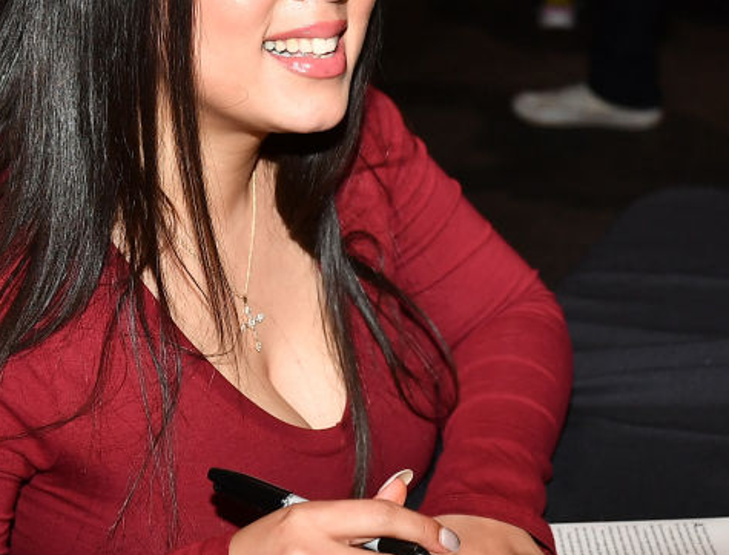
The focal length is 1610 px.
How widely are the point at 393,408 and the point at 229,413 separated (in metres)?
0.20

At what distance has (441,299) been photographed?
150 centimetres

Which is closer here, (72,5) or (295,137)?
(72,5)

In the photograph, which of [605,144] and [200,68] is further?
[605,144]

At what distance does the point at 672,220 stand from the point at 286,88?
671 mm

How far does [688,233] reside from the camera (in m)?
1.68

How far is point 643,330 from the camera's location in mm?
1505

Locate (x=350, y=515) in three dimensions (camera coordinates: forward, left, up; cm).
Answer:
(95, 1, -14)

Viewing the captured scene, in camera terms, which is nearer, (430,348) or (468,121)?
(430,348)

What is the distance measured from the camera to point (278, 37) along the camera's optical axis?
1.17m

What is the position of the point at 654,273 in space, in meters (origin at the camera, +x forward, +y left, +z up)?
(1.61, -0.29, 0.00)

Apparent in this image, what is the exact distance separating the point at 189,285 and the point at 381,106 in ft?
1.11

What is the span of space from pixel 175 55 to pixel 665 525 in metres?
0.49

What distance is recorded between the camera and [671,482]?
127 cm

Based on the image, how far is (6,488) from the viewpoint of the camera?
1.12 m

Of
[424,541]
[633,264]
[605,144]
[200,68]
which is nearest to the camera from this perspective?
[424,541]

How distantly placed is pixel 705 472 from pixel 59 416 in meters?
0.51

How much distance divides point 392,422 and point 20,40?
0.45 meters

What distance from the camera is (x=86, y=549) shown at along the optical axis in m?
1.20

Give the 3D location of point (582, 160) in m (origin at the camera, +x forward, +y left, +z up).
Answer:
(3.58, -0.49, 0.26)

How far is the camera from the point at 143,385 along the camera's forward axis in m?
1.16

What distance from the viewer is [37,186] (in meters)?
1.13

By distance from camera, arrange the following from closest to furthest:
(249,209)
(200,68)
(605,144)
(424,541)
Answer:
(424,541), (200,68), (249,209), (605,144)
